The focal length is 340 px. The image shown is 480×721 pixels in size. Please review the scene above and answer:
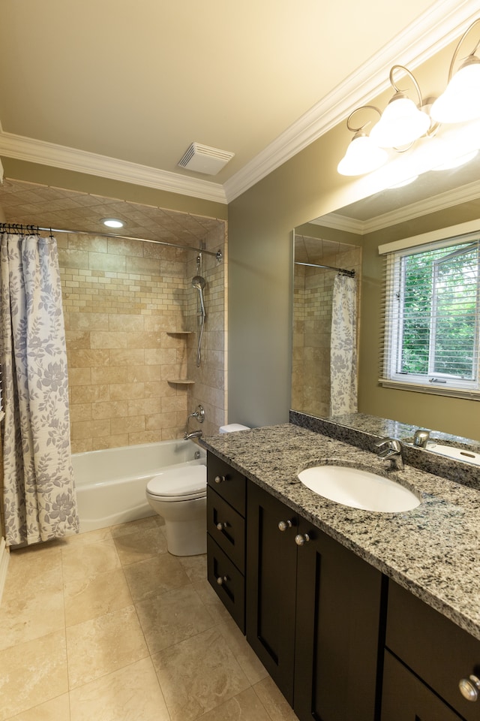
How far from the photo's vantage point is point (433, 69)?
1211 millimetres

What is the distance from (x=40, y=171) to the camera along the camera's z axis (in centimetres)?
201

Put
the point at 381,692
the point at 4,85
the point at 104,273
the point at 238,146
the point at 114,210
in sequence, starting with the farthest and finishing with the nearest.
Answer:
the point at 104,273
the point at 114,210
the point at 238,146
the point at 4,85
the point at 381,692

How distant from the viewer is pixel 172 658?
1454mm

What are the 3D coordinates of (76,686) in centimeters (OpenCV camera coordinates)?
(-64, 128, 134)

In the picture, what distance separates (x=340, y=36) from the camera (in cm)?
127

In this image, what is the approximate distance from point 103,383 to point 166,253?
4.46 feet

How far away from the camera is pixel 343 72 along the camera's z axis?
143cm

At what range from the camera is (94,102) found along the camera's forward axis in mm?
1629

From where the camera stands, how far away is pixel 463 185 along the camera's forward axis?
1156 mm

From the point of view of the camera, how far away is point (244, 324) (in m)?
2.42

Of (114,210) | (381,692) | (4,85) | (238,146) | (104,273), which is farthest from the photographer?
(104,273)

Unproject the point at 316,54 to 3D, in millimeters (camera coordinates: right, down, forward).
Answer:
(304, -1207, 1347)

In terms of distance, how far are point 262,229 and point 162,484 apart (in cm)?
172

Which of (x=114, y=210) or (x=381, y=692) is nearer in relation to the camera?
(x=381, y=692)

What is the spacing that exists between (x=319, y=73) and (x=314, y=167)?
0.39 meters

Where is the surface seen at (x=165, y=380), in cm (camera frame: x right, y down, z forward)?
(-73, 20, 335)

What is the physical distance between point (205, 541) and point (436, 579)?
177 centimetres

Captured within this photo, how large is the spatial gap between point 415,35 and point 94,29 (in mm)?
1164

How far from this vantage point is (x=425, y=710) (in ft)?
2.27

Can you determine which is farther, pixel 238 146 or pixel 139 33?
pixel 238 146

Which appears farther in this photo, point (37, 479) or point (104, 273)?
point (104, 273)

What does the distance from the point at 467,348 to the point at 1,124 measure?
7.88ft
